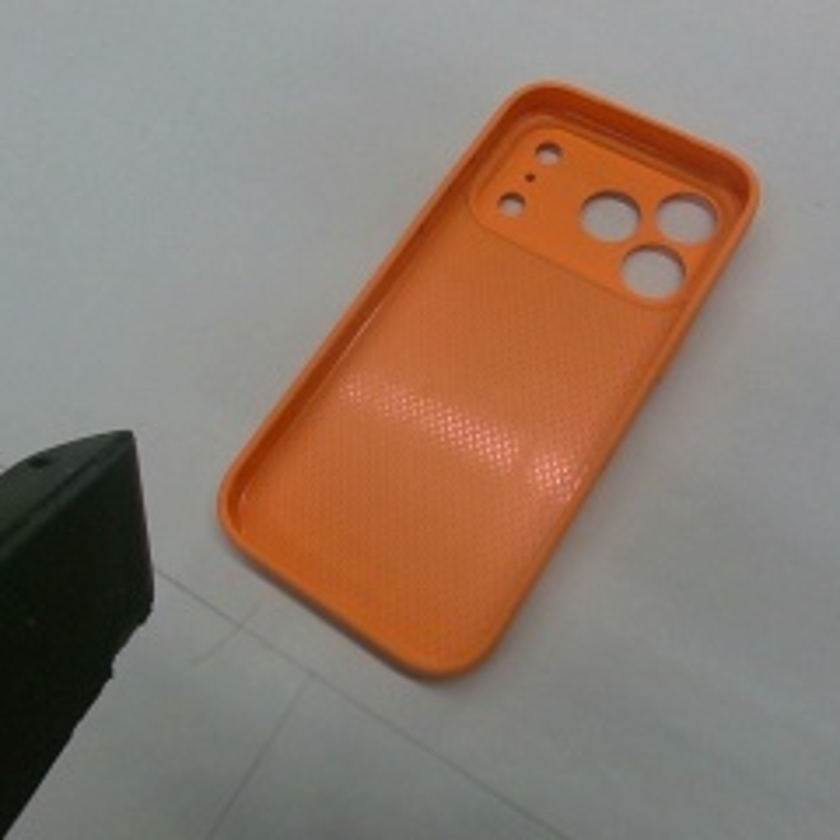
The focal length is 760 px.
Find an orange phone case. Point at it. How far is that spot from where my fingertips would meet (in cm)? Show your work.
Where the fingertips would meet: pixel (510, 463), depth ≈ 11.2 cm
Orange phone case: pixel (498, 362), depth ≈ 19.8 cm
Ahead = object depth - fingertip depth = 19.8 - 11.2 = 8.6 cm
Right of the fingertips ≈ 0.4 cm
Down from the fingertips ≈ -2.1 cm
Distance = √(ahead² + right² + down²) = √(8.6² + 0.4² + (-2.1)²) = 8.9 cm
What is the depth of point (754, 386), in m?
0.191
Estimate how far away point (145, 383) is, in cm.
20.6
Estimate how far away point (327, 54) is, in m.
0.245
